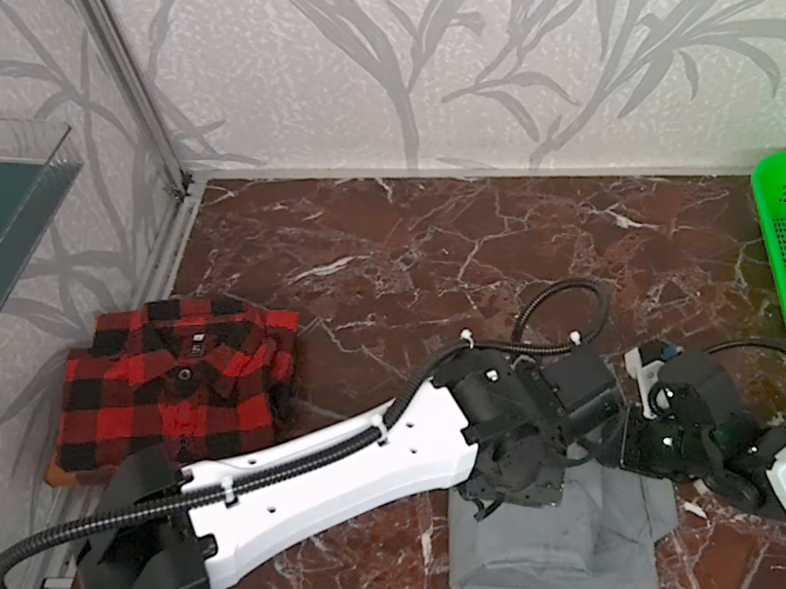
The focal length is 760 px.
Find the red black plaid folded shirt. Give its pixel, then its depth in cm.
(161, 370), 90.9 cm
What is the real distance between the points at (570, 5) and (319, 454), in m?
0.779
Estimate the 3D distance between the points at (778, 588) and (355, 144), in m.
0.877
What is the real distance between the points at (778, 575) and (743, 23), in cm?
72.4
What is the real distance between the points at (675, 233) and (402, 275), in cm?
42.5
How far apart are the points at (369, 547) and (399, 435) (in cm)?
43.9
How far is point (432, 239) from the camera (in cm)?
116.9
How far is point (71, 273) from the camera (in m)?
1.009
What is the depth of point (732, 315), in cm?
107.7
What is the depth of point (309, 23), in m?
1.074
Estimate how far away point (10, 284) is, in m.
0.697
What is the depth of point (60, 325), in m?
0.980
